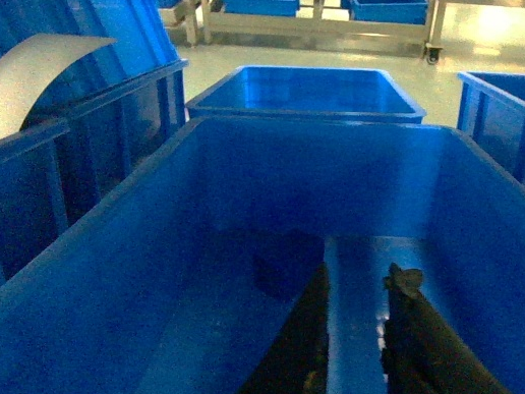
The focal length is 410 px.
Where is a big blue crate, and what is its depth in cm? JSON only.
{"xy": [286, 93], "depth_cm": 92.8}
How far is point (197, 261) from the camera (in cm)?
47.8
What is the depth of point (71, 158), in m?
0.495
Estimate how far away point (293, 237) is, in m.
0.465
